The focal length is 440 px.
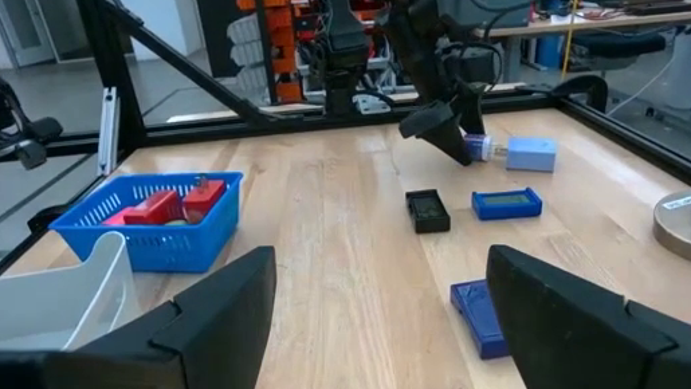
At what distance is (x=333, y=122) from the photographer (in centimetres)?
72.5

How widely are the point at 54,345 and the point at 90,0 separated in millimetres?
526

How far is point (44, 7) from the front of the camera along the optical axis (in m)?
4.824

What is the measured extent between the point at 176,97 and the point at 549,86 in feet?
11.949

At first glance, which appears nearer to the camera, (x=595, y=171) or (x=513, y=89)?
(x=595, y=171)

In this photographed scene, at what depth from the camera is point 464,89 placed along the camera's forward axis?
1.777ft

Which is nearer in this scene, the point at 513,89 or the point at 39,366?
the point at 39,366

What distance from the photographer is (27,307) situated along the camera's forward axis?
324mm

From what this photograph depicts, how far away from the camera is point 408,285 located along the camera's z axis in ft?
1.174

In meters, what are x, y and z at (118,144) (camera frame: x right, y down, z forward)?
(-0.374, -0.083, 0.703)

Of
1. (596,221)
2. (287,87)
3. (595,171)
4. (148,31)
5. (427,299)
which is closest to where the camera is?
(427,299)

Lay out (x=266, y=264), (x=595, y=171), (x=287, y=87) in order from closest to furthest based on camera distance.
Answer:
(x=266, y=264), (x=595, y=171), (x=287, y=87)

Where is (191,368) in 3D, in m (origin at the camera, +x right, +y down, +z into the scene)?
(-0.022, 0.024, 0.061)

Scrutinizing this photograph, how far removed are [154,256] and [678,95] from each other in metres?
3.357

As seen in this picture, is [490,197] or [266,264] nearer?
[266,264]

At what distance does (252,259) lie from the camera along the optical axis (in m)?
0.094

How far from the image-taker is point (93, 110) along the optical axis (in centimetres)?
355.4

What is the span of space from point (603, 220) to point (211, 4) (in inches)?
150.39

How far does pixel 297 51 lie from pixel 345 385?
2490mm

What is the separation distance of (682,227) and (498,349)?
21.4 centimetres

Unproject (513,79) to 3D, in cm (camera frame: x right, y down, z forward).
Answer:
(97.4, -66.8, 251.3)

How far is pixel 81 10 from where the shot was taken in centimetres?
63.2

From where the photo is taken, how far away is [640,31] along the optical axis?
2677 mm
